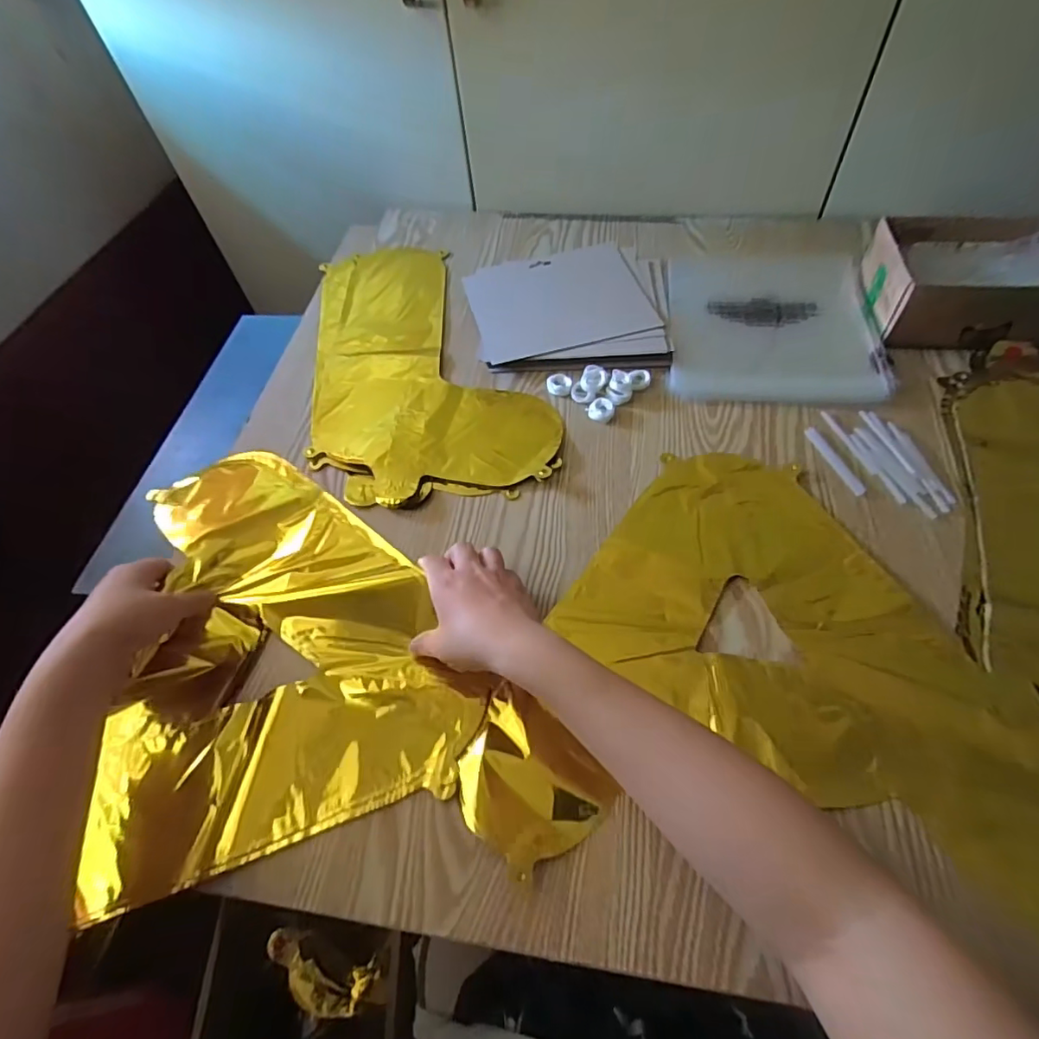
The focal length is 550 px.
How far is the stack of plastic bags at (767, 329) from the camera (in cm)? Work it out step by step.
Opposite edges: (668, 332), (878, 334)
True size: about 23.1 cm
Apparent size = sqrt((878 - 668)^2 + (334 - 332)^2) = 210 px
Depth = focal length * true size / apparent size = 550 * 23.1 / 210 = 60.5 cm
